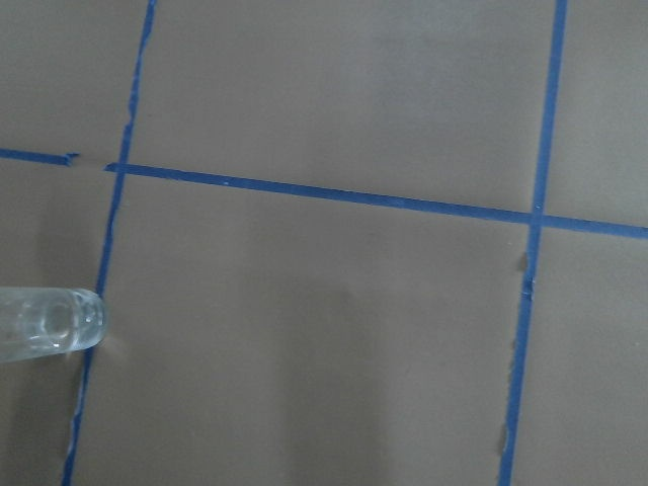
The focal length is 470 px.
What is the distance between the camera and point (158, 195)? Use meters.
0.469
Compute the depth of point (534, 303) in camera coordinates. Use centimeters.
40.9
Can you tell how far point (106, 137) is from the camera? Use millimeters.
483
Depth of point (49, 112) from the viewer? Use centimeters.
49.5
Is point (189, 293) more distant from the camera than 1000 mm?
nope
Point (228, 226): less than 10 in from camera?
nope
